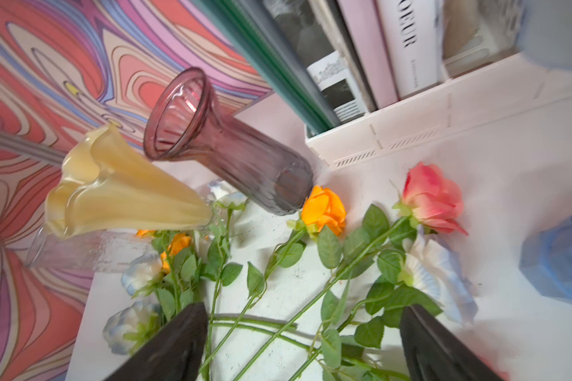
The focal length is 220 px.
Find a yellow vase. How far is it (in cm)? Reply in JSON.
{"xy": [113, 191], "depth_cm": 27.2}
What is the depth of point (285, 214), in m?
0.373
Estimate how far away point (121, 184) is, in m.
0.277
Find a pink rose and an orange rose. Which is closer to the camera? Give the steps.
Pink rose: at (432, 195), depth: about 23.4 cm
Orange rose: at (323, 210), depth: about 30.1 cm
Comparison: 23.4 < 30.1
Closer to the camera: pink rose
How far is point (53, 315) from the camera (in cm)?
62.1
